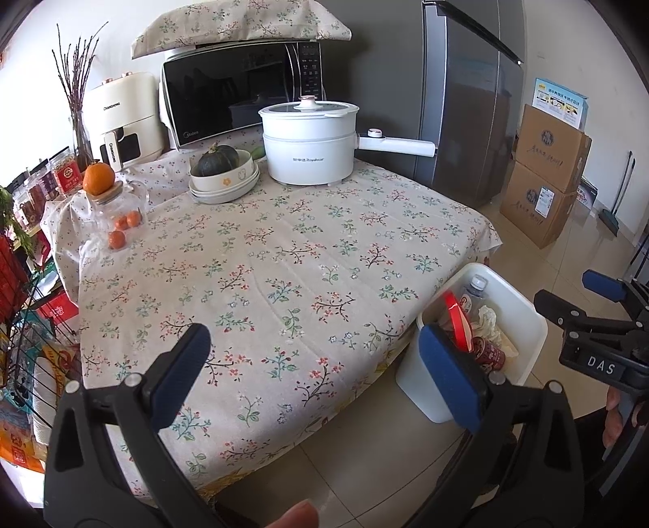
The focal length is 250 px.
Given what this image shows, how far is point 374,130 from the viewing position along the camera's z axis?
1.755 ft

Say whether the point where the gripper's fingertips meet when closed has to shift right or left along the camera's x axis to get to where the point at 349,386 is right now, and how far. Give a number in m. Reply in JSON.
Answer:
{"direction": "right", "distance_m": 0.041}

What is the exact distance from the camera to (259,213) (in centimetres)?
48.9

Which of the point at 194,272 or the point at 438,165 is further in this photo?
the point at 438,165

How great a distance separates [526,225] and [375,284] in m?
1.103

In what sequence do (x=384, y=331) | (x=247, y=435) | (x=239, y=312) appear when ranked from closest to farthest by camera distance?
(x=247, y=435)
(x=384, y=331)
(x=239, y=312)

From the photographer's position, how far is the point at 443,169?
0.651 m

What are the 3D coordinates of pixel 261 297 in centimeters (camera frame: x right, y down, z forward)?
(-7.2, 5.6, 33.2)

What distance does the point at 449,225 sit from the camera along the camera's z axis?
43.4cm

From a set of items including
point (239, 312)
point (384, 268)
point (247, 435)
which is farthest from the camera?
point (384, 268)

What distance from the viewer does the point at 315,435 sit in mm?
432

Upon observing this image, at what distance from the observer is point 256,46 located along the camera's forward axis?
470mm

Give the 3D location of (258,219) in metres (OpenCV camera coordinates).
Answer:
(-0.106, -0.070, 0.472)

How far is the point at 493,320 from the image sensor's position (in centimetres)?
37.4

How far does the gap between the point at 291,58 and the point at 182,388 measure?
0.753m

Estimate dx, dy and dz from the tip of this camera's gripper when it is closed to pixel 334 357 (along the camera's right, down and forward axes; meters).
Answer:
(0.023, 0.077, 0.128)

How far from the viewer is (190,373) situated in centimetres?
8.3

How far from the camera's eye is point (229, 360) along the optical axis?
260mm

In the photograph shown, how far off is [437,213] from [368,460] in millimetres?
540

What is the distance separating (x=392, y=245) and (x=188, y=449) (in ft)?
1.320

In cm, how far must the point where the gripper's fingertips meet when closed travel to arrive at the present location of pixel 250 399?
16.2

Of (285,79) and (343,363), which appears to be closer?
(343,363)

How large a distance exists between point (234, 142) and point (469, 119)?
73.2 centimetres

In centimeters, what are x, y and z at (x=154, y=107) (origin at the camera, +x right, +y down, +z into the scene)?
(-46.8, -43.5, 52.6)

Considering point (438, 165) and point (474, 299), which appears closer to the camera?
point (474, 299)

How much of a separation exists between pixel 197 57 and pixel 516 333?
942 millimetres

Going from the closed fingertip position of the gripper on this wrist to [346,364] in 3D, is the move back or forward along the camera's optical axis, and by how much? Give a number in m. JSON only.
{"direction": "forward", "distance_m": 0.122}
